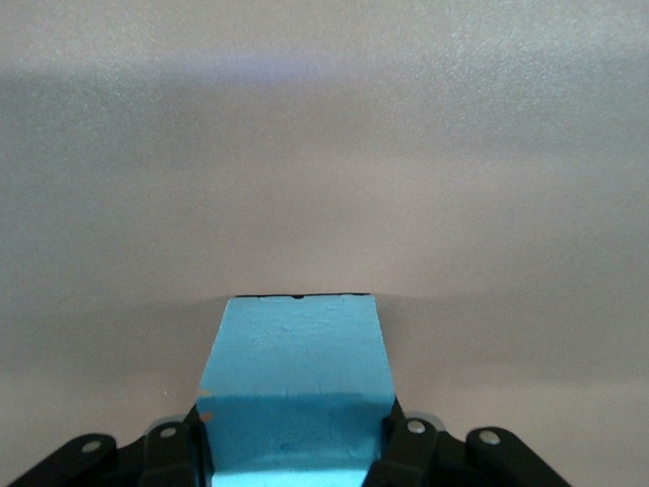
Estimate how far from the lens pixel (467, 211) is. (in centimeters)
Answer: 15.5 cm
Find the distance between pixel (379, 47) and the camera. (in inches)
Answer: 5.2 in
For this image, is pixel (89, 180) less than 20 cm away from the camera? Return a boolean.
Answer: true
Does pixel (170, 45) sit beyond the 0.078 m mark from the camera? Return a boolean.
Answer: true
